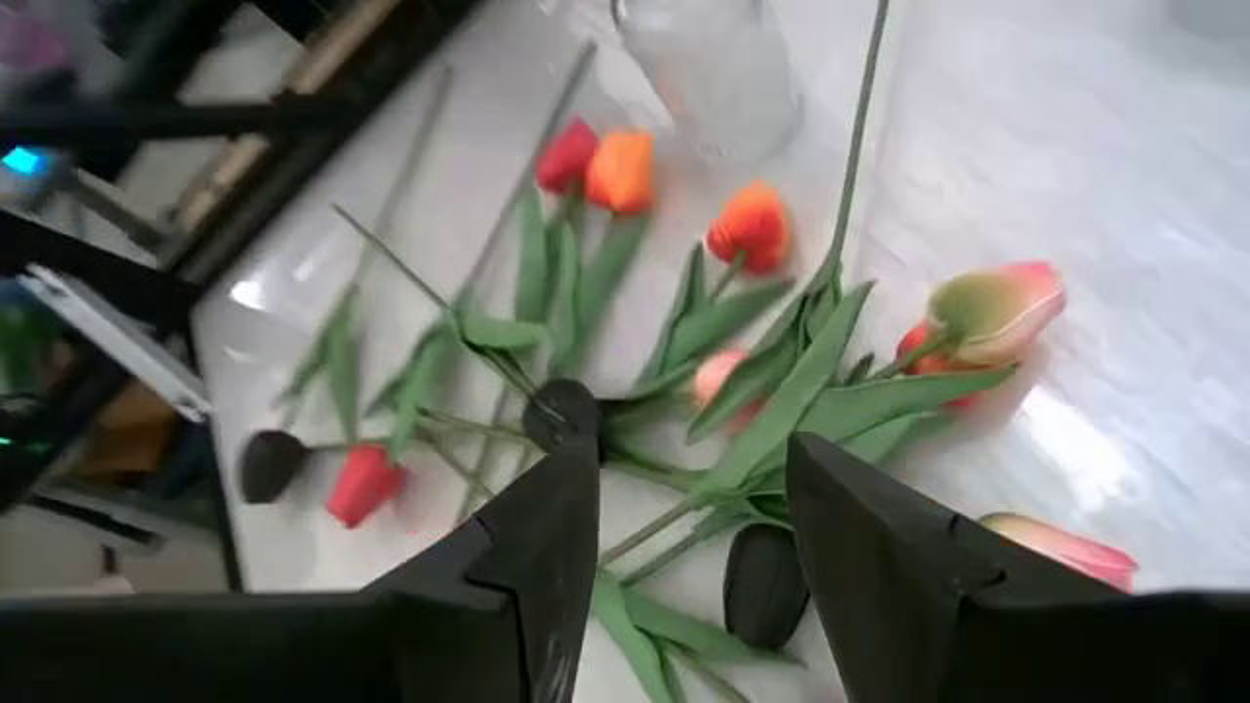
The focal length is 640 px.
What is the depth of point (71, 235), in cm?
47.8
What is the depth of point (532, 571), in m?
0.065
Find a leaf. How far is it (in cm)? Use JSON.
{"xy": [795, 393], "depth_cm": 24.2}
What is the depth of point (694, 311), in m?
0.304
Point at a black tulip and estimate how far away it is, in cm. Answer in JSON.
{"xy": [766, 596], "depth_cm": 23.3}
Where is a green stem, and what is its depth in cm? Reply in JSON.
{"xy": [645, 536], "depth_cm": 28.6}
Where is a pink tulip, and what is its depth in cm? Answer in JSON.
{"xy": [1118, 563], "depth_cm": 18.3}
